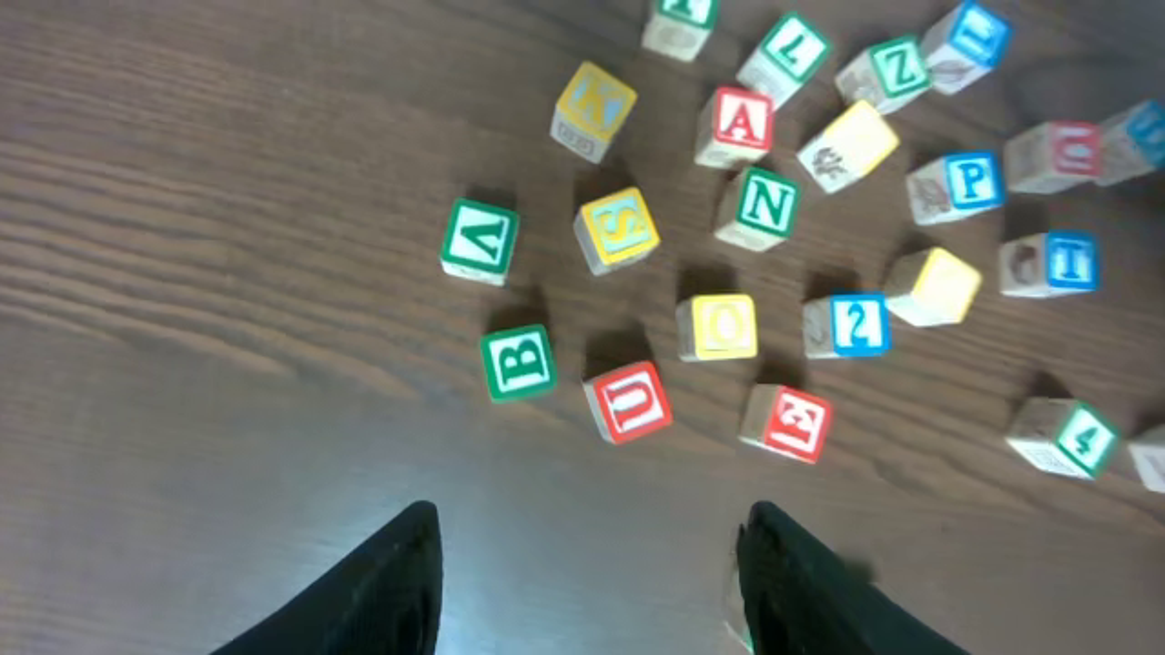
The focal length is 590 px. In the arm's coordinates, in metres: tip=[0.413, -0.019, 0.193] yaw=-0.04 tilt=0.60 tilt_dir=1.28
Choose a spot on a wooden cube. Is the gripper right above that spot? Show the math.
Wooden cube: at (596, 100)
Spot straight below the gripper: (515, 444)
Offset right in the image ~ 0.032 m
Offset up in the image ~ 0.161 m
Image right, in the arm's axes = (cos(yaw), sin(yaw)) = (cos(-0.04), sin(-0.04)) = (0.999, -0.040)
Image up, in the arm's axes = (-sin(yaw), cos(yaw)) = (0.040, 0.999)
Move = offset right * image right + offset up * image up = 0.032 * (0.999, -0.040) + 0.161 * (0.040, 0.999) = (0.038, 0.160) m
Goal = tip + move = (0.413, -0.019) + (0.038, 0.160) = (0.451, 0.141) m
Distance to move = sqrt(0.038**2 + 0.160**2) = 0.164 m
Lined up (within 0.02 m)? 0.164 >= 0.02, so no
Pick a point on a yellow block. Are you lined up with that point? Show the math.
Yellow block: at (621, 226)
Spot straight below the gripper: (515, 444)
Offset right in the image ~ 0.044 m
Offset up in the image ~ 0.102 m
Image right, in the arm's axes = (cos(yaw), sin(yaw)) = (cos(-0.04), sin(-0.04)) = (0.999, -0.040)
Image up, in the arm's axes = (-sin(yaw), cos(yaw)) = (0.040, 0.999)
Move = offset right * image right + offset up * image up = 0.044 * (0.999, -0.040) + 0.102 * (0.040, 0.999) = (0.048, 0.100) m
Goal = tip + move = (0.413, -0.019) + (0.048, 0.100) = (0.461, 0.081) m
Distance to move = sqrt(0.048**2 + 0.100**2) = 0.111 m
Lined up (within 0.02 m)? 0.111 >= 0.02, so no
